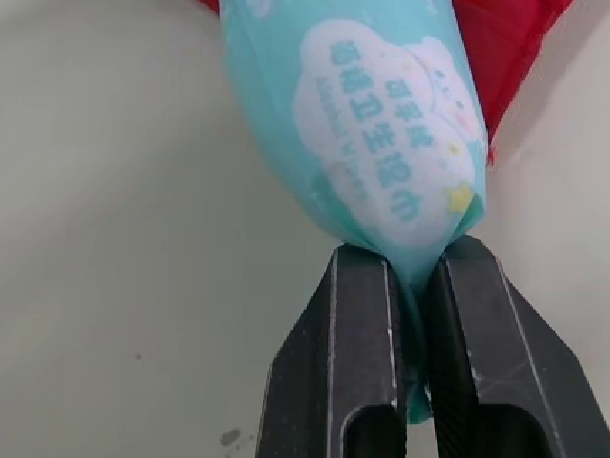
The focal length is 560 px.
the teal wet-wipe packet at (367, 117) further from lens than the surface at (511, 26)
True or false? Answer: False.
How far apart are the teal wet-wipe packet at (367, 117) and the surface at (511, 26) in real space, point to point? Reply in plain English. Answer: Around 70 mm, point to point.
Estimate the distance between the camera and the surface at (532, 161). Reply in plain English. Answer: The surface at (532, 161) sits about 118 mm away.
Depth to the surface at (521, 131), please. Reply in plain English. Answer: Roughly 121 mm.
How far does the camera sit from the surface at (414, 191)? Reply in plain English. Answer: It's about 73 mm away.
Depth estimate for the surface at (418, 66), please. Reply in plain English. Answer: Its depth is about 79 mm.
